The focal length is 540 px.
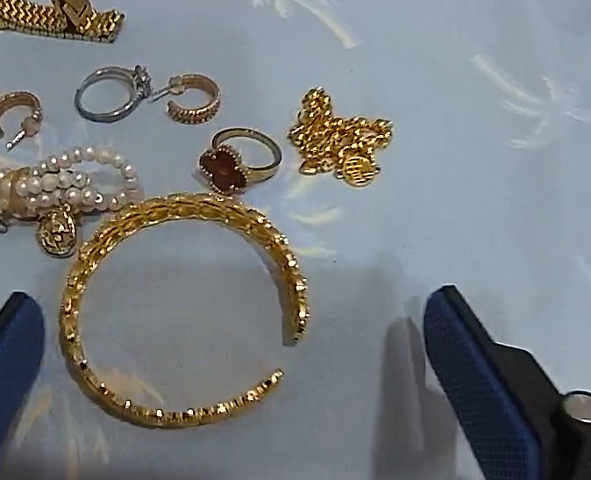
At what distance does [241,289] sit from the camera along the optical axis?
134 mm

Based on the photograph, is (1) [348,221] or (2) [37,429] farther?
(1) [348,221]

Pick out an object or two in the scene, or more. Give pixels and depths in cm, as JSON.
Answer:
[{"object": "sheet", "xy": [538, 111], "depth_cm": 17.8}]

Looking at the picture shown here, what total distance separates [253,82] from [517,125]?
9.2cm

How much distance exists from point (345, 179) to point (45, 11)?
12.5 cm

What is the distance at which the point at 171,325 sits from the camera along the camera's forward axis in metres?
0.13

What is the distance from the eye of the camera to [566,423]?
0.237 feet

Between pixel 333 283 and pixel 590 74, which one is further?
pixel 590 74

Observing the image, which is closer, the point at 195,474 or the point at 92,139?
the point at 195,474

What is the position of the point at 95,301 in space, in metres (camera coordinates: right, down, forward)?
(-0.049, 0.016, 0.127)

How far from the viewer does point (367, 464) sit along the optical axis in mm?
117

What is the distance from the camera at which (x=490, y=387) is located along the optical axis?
3.39 inches

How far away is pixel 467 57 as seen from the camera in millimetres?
188

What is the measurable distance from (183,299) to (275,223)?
1.27 inches

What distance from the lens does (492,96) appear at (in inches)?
7.05

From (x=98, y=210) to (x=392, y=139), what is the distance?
0.09m

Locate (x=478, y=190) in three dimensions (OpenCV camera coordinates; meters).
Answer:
(0.055, -0.013, 0.158)

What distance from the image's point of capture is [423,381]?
12.8cm
